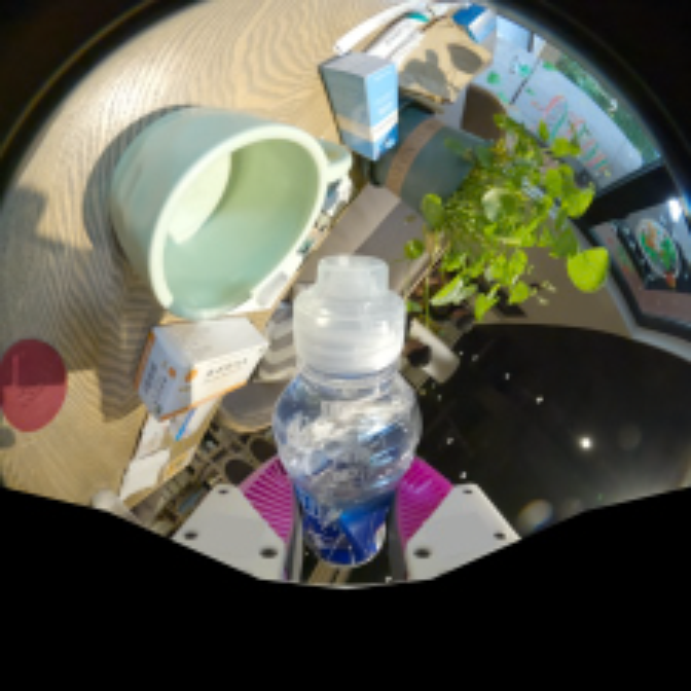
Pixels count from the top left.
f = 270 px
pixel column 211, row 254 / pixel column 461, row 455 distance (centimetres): 401
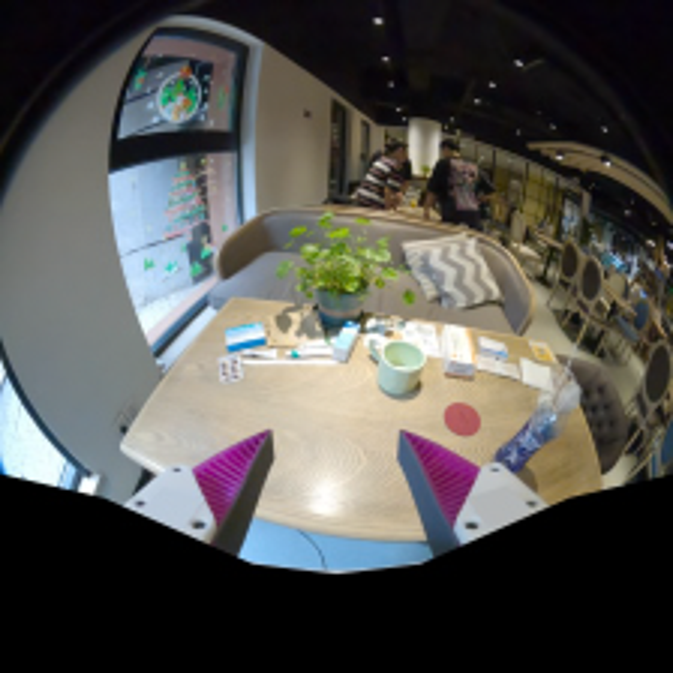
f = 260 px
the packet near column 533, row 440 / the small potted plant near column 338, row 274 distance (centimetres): 57
